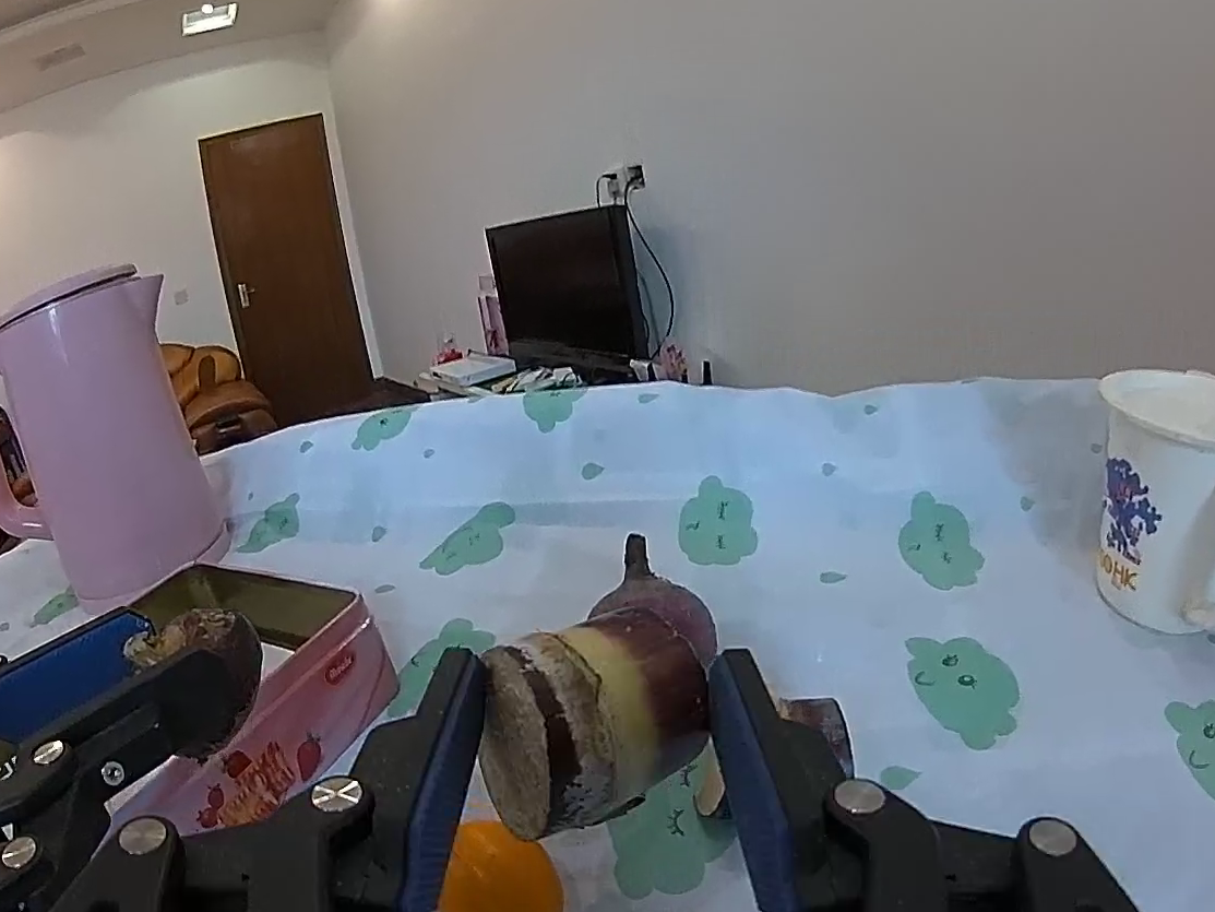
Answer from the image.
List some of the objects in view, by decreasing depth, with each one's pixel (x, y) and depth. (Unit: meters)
- brown wooden door: [286, 274]; 3.894 m
- brown leather sofa: [221, 407]; 3.061 m
- black television: [568, 283]; 1.963 m
- pink rectangular tin box: [329, 673]; 0.239 m

